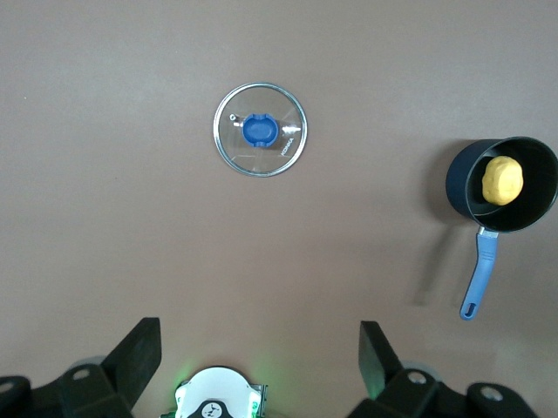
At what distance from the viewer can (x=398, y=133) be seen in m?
0.64

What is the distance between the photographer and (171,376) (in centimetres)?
74.6

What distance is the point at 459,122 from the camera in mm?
639

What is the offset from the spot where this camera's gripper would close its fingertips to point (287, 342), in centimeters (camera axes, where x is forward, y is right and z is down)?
(57.0, 2.2, 22.1)

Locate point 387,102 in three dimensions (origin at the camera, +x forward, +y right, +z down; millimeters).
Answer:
(626, 197, -206)

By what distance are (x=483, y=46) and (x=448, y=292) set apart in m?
0.48

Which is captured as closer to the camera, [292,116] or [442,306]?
[292,116]

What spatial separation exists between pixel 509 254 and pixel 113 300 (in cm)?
83.4

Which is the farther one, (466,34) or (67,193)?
(67,193)

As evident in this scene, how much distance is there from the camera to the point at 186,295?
0.70m

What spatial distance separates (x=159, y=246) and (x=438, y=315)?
0.61 metres

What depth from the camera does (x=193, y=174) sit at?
646mm

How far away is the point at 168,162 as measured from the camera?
639mm

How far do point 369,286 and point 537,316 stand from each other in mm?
388

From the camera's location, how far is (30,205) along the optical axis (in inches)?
25.57

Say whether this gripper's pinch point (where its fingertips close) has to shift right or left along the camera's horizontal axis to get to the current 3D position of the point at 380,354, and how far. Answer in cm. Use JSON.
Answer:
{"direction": "right", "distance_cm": 4.6}

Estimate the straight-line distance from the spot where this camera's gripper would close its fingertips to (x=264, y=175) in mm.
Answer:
503

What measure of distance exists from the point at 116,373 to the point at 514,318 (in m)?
0.86

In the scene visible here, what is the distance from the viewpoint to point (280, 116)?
625 mm

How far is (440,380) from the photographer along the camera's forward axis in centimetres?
76.8

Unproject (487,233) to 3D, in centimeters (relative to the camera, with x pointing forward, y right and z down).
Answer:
(61.6, 37.9, 3.9)

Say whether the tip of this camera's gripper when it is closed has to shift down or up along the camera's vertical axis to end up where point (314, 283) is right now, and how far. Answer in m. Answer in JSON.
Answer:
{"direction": "down", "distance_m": 0.085}

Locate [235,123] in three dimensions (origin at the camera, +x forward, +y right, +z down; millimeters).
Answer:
(625, -85, -166)

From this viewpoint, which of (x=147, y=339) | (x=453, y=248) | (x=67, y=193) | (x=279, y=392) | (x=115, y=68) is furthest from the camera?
(x=279, y=392)

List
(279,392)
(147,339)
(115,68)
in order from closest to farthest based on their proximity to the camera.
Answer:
1. (147,339)
2. (115,68)
3. (279,392)

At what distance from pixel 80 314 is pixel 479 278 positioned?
79.9cm

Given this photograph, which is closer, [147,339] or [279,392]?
[147,339]
